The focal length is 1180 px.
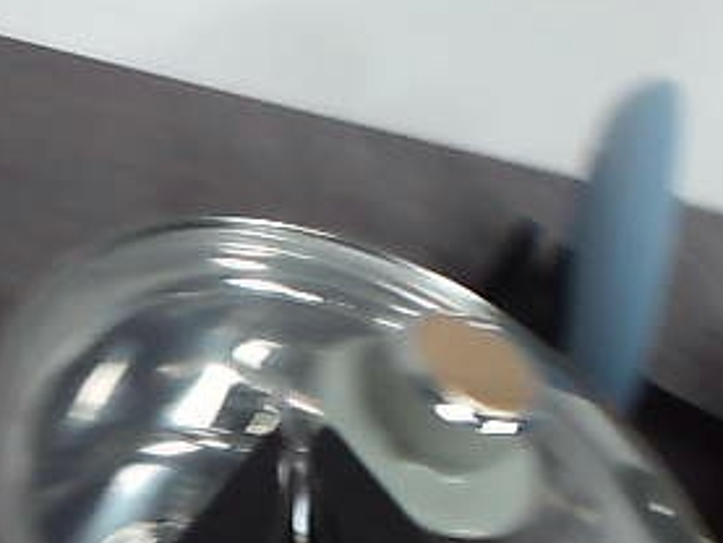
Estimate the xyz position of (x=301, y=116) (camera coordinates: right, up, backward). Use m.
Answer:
(-0.043, 0.110, -0.832)

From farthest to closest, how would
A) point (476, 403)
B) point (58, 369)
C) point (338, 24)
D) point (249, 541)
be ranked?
1. point (338, 24)
2. point (58, 369)
3. point (476, 403)
4. point (249, 541)

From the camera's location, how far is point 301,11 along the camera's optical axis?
2.584ft

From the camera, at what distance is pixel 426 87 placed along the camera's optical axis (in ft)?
2.83

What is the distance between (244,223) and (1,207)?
0.23m

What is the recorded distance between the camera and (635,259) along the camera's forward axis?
534 millimetres

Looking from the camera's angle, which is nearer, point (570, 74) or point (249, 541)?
point (249, 541)

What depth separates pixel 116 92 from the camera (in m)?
0.74

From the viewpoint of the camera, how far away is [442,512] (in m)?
0.32

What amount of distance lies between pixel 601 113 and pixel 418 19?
0.19 m

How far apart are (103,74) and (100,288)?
414mm

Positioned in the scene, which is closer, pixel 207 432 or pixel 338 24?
pixel 207 432

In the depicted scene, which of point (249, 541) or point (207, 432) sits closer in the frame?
point (249, 541)

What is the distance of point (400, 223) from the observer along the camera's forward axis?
2.547 feet

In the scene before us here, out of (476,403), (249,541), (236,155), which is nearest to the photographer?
(249,541)

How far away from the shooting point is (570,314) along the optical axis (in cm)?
57.8

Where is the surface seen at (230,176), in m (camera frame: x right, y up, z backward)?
(-0.081, 0.059, -0.727)

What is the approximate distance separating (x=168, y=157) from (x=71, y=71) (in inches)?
3.60

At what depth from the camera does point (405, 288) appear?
453 mm

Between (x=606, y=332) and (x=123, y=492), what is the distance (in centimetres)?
23.4

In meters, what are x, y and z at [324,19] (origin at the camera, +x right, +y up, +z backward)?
(-0.025, 0.172, -0.797)

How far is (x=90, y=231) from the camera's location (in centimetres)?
62.2

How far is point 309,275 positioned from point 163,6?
1.260 feet
